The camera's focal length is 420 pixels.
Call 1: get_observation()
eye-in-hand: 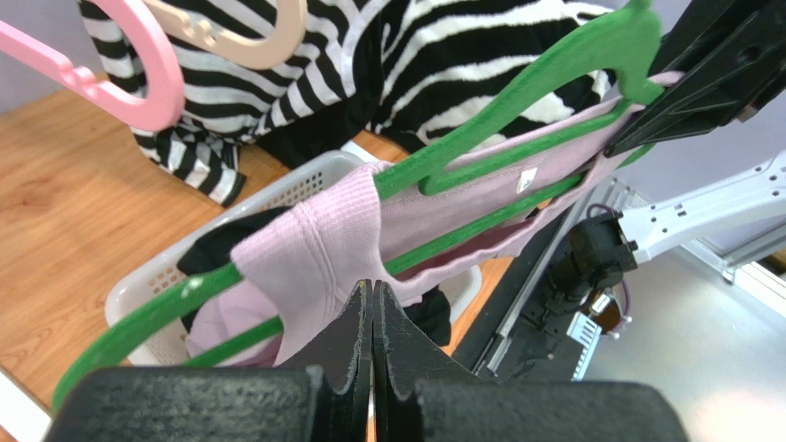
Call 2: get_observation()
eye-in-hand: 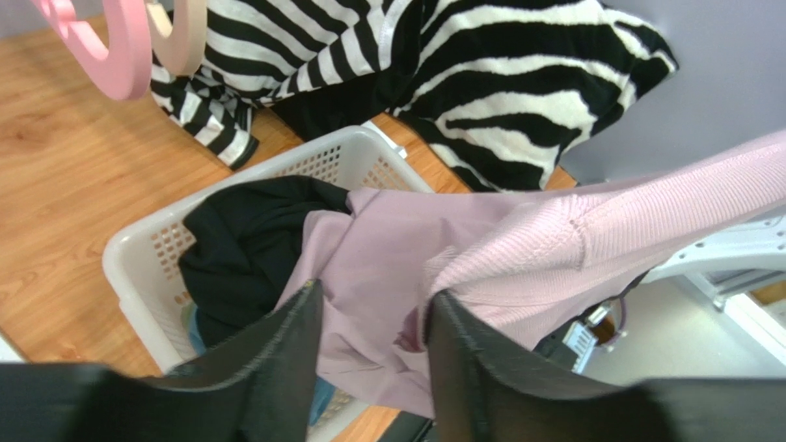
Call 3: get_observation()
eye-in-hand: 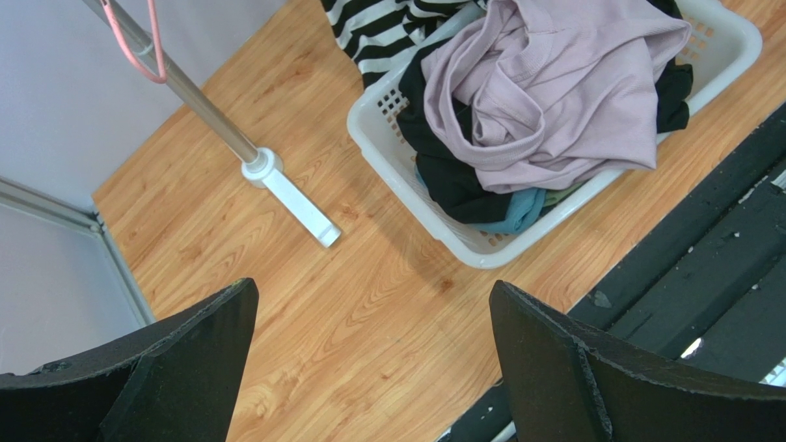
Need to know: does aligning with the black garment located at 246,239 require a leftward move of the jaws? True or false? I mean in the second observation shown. True
